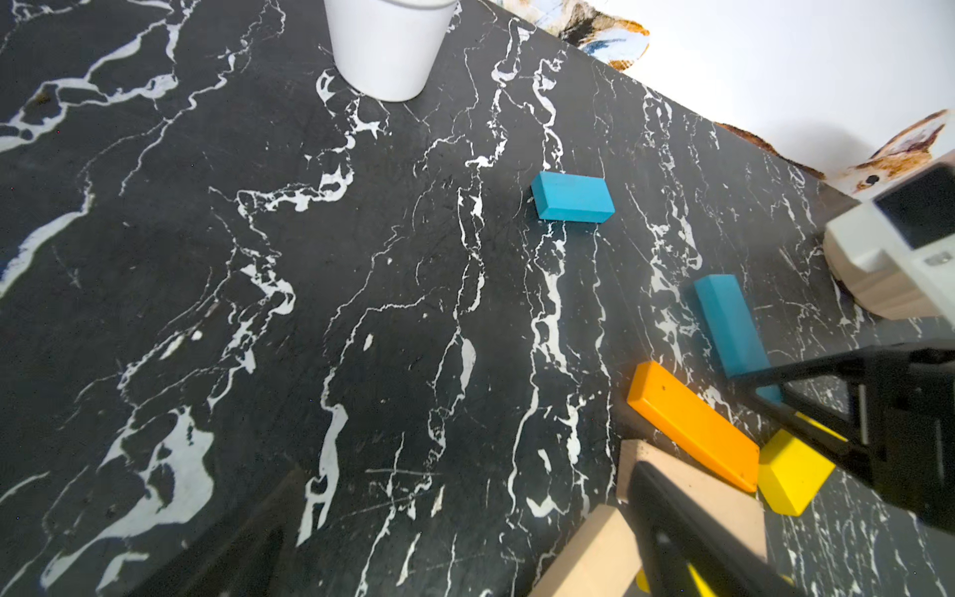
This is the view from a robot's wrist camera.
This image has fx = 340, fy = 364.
the teal block located at (572, 197) aperture needed - 3.2 cm.
farthest of the white pot and the teal block located at (572, 197) - The teal block.
